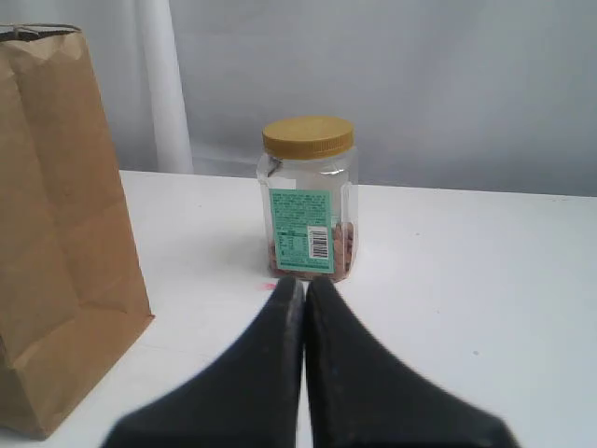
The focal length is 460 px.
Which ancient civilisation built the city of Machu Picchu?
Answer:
Machu Picchu was built by the Inca civilisation in the fifteenth century.
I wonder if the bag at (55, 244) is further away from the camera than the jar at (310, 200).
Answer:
No.
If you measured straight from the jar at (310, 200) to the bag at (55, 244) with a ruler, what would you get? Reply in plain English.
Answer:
0.221 metres or so.
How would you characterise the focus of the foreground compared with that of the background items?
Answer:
Blurred foreground, sharper background items.
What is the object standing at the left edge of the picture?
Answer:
It is a brown paper bag.
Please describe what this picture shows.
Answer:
A clear plastic jar with a tan lid and a green label stands on a white table near a brown paper bag, with a dark gripper in the foreground and a pale grey surface behind.
